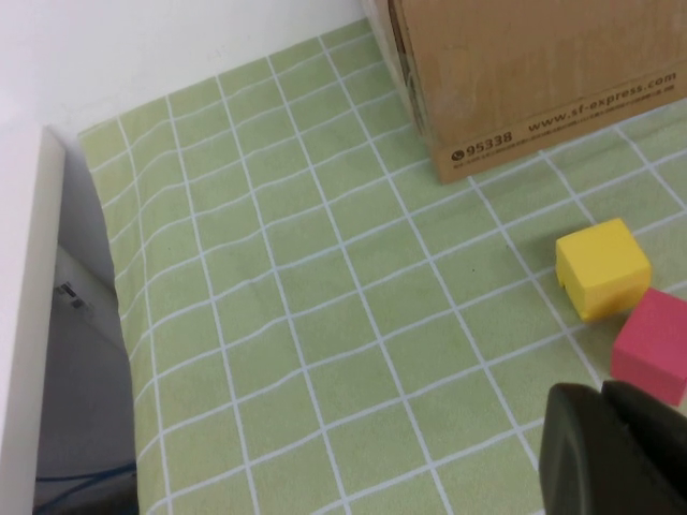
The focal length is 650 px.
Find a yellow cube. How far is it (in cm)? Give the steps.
Pixel: (602, 265)
Edges: (588, 227), (618, 311)
Size in the image = √((618 − 588)² + (311 − 227)²) = 89 px
Physical size ≈ 4.8 cm
Depth = focal length × physical size / size in the image = 650 × 4.8 / 89 = 35.1 cm
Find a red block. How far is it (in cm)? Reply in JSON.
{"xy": [649, 349], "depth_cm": 30.9}
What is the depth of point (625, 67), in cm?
38.7
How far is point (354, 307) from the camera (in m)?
0.408
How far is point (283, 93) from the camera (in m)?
0.546
